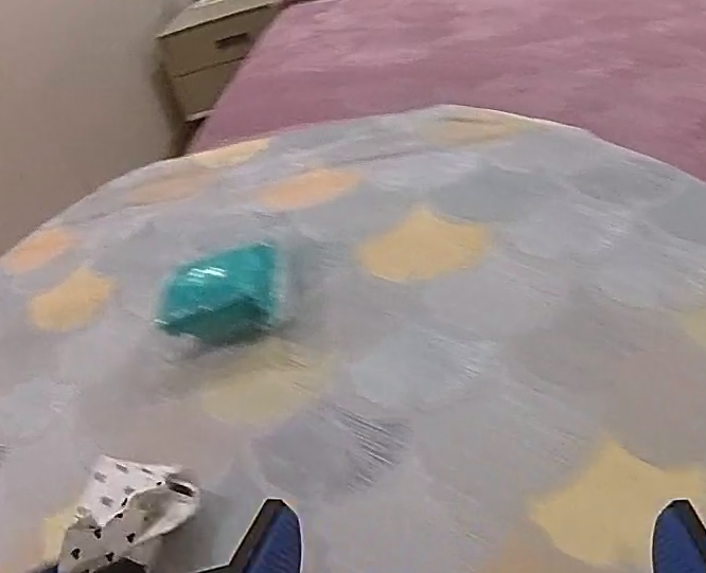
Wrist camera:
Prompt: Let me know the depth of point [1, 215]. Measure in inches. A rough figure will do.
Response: ~52 in

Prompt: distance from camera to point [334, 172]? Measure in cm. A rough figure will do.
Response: ~35 cm

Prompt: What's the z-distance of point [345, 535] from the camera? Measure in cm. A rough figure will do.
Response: ~20 cm

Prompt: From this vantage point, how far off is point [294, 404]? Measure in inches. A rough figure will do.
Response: ~10 in

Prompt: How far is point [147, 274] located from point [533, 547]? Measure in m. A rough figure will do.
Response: ~0.24 m

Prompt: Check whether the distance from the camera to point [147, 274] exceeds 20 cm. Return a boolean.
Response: True

